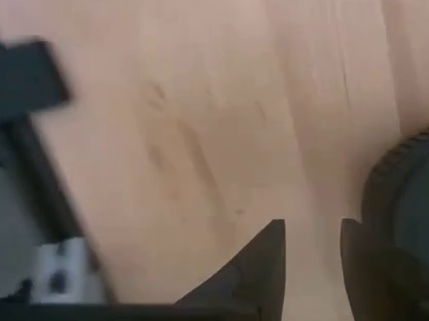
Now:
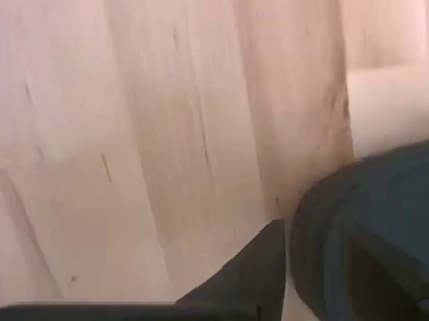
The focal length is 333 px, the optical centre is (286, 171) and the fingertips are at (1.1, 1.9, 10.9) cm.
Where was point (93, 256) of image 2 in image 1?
[254, 193]
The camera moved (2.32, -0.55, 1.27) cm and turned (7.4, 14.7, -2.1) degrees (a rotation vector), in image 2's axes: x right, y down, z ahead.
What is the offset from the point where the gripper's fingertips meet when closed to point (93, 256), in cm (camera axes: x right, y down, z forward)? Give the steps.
In image 1: (254, 193)
Lens distortion: small
Corrected for the turn = (254, 193) rotated by (-7.4, -14.7, 2.1) degrees = (160, 237)
Disparity in x = 160 - 93 = 67 px
Pixels from centre = 160 - 286 = -126 px
Depth = (focal length * move right - pixels from centre * move ahead) / disparity = (333 * 2.32 - (-126) * 1.27) / 67 = (772.56 - (-160.02)) / 67 = 932.58 / 67 = 13.9 cm
Right of the camera ~ -8.2 cm
Down from the camera ~ 3.6 cm
Offset = (right, down, depth) - fingertips = (-8.2, 3.6, 13.9) - (1.1, 1.9, 10.9) = (-9.3, 1.7, 3.0) cm
If I closed now, would that point be between the fingertips? no
